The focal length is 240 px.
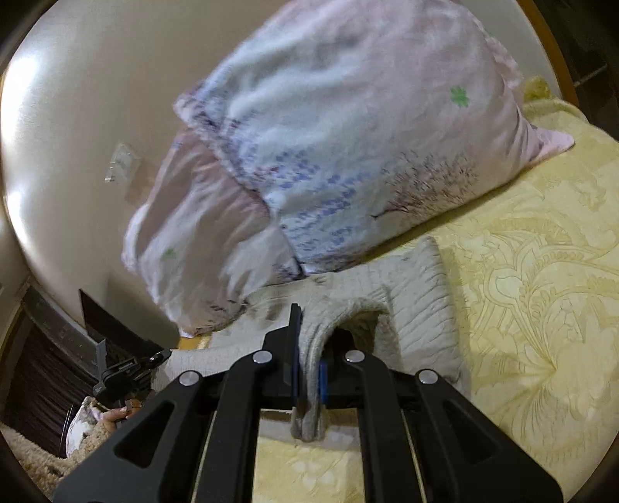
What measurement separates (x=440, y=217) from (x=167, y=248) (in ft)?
1.528

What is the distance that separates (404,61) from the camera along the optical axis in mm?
178

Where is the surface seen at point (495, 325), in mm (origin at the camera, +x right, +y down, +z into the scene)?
(159, 62, 151)

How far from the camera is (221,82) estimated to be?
0.279 meters

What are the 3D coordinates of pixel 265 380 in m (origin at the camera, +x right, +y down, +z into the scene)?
(-0.015, 0.044, 0.072)

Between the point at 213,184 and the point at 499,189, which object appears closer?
the point at 499,189

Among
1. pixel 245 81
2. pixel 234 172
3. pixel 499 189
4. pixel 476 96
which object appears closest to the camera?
pixel 476 96

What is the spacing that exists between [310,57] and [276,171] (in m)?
0.160

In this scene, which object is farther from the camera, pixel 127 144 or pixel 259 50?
pixel 127 144

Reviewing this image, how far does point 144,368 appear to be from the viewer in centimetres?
30.7

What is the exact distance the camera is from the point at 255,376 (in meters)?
0.069

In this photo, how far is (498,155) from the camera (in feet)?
0.642

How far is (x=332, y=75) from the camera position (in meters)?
0.215

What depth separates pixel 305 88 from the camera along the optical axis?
0.235 meters

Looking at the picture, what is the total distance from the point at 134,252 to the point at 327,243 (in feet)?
1.433

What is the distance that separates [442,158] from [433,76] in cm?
9.5

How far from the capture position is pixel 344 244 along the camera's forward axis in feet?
1.044
